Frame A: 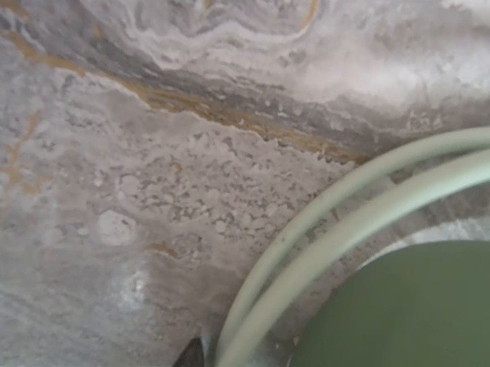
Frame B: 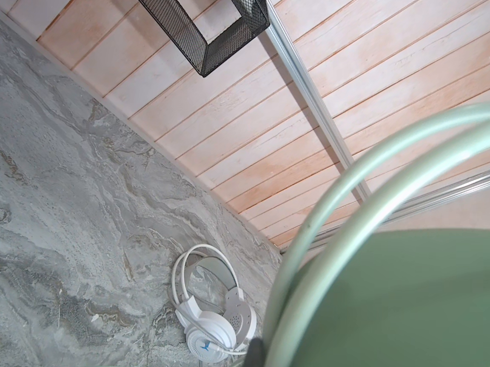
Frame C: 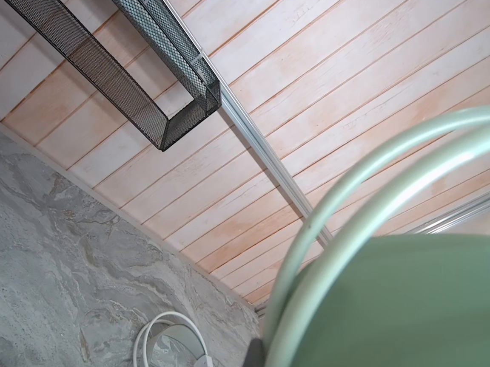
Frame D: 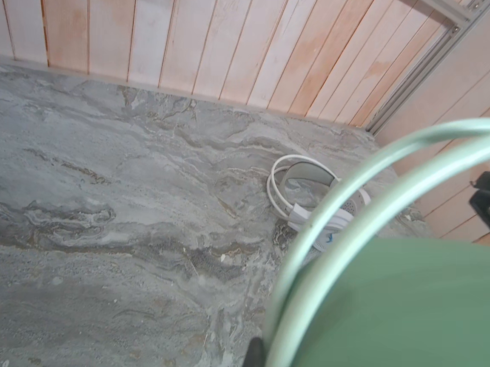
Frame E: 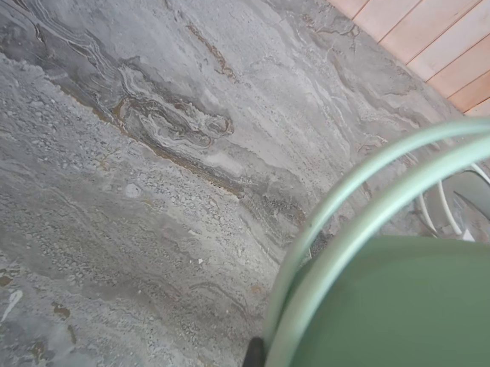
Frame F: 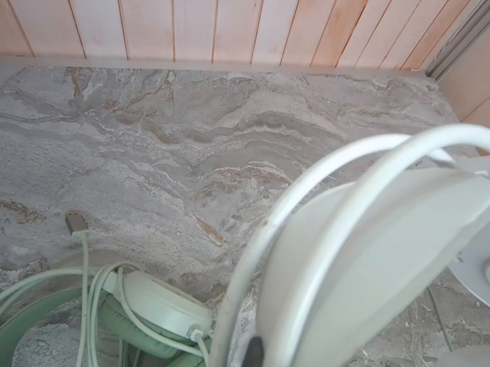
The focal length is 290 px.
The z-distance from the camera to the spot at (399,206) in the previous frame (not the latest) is 7 cm.
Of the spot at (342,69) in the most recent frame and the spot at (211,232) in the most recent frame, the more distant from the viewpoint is the spot at (342,69) in the most recent frame.
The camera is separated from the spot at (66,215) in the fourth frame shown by 42 cm.
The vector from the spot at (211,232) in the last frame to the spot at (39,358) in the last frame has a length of 21 cm.
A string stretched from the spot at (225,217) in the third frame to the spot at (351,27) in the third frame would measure 54 cm.
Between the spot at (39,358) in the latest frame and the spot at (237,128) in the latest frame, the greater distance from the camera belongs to the spot at (237,128) in the latest frame.
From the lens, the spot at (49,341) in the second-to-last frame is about 17 cm away.
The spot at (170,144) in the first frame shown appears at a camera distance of 8 cm.
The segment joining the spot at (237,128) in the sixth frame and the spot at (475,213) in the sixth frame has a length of 42 cm.
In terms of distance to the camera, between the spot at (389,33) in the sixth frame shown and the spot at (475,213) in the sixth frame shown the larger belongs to the spot at (389,33) in the sixth frame shown.
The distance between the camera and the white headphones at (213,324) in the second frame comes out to 52 cm.
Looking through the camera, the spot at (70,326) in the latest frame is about 32 cm away.
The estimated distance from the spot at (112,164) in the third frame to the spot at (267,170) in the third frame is 37 cm.
